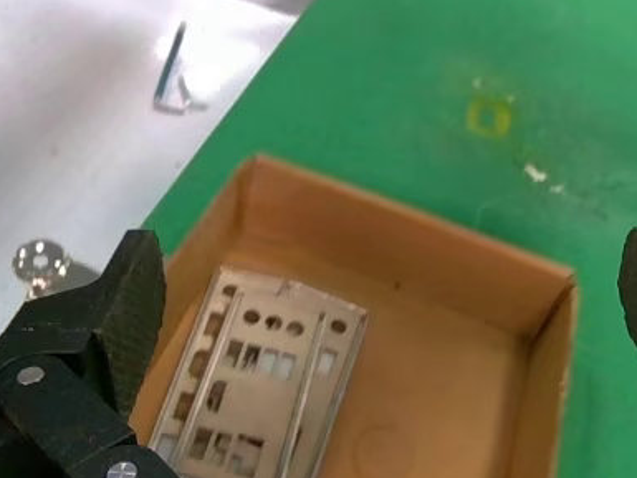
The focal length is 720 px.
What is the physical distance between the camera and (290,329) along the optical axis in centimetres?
35.4

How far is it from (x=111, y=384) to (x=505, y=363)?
29.1 cm

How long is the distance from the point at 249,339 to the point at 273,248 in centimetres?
7.0

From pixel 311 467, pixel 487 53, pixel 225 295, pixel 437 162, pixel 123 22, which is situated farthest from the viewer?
pixel 123 22

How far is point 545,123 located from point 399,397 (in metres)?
0.26

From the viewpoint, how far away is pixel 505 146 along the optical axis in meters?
0.49

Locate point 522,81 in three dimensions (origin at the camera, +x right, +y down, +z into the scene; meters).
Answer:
(0.158, -0.122, 0.547)

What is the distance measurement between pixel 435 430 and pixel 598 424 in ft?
0.29

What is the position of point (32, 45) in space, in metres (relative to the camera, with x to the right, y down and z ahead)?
(-0.261, -0.177, 0.655)

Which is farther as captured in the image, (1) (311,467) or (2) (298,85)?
(2) (298,85)

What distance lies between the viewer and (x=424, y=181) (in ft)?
1.51

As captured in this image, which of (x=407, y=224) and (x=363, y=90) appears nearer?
(x=407, y=224)

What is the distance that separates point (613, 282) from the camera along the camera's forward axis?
42.9 centimetres

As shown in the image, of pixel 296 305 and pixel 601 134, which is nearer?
pixel 296 305

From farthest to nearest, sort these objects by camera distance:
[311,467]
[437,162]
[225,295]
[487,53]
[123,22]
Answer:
[123,22] → [487,53] → [437,162] → [225,295] → [311,467]

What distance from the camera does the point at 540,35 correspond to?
23.32 inches

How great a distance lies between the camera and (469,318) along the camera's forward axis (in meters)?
0.39

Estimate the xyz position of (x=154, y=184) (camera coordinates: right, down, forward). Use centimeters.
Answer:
(-12.7, -4.3, 56.5)

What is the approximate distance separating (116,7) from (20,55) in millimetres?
115

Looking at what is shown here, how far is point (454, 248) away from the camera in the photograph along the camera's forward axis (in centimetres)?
36.6

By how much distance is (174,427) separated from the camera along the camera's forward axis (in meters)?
0.31

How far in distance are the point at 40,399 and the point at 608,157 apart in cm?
47.7

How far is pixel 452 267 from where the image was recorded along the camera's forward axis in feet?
1.23
